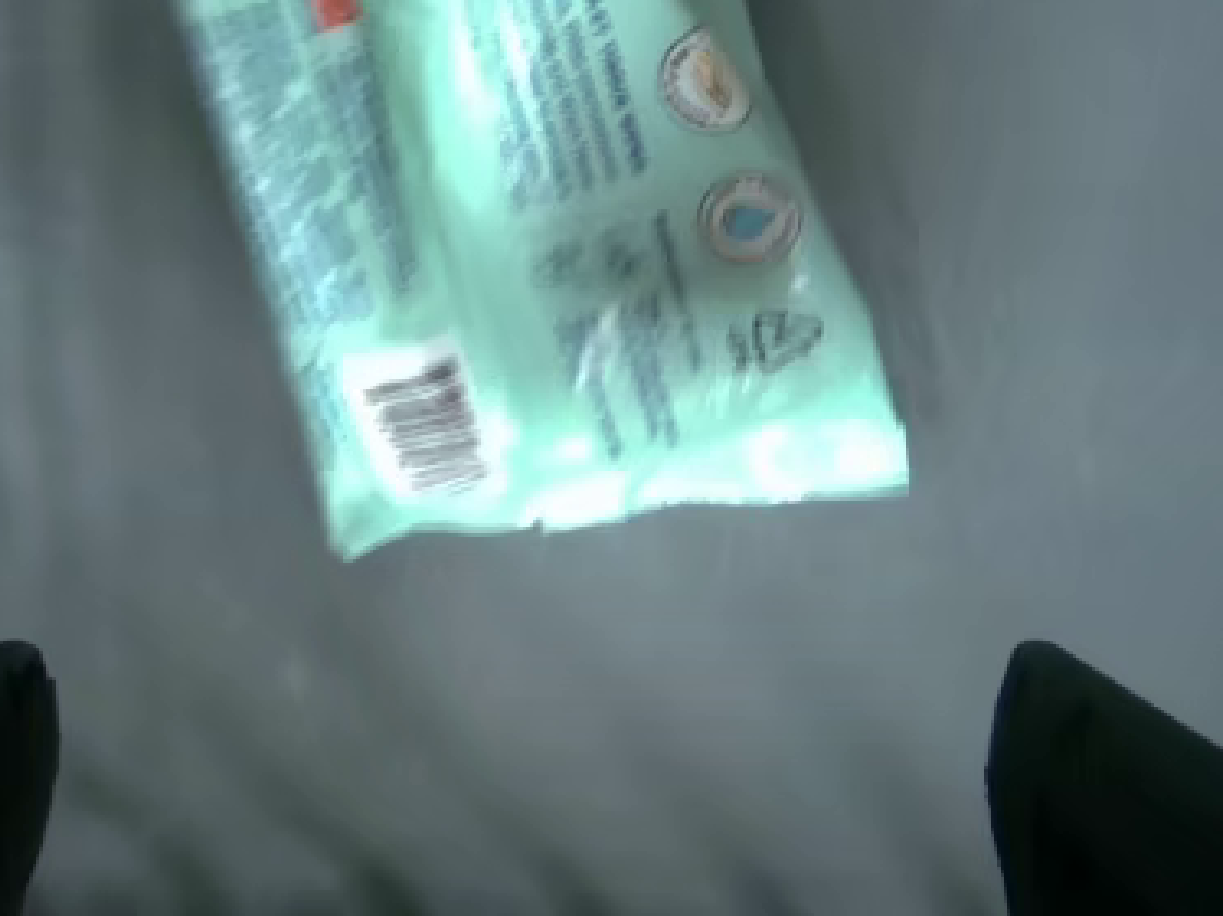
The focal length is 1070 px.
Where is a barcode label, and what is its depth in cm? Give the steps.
Location: (410, 387)
Opposite edges: (364, 436), (475, 408)
Span in the image = √((475 − 364)² + (436 − 408)²) = 114 px
Actual span ≈ 1.6 cm
Depth = focal length × actual span ÷ span in the image = 1070 × 1.6 ÷ 114 = 15.0 cm
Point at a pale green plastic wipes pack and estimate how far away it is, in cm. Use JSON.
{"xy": [554, 276], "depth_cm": 13.7}
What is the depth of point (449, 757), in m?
0.186
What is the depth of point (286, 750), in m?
0.187
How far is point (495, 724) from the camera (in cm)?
18.4
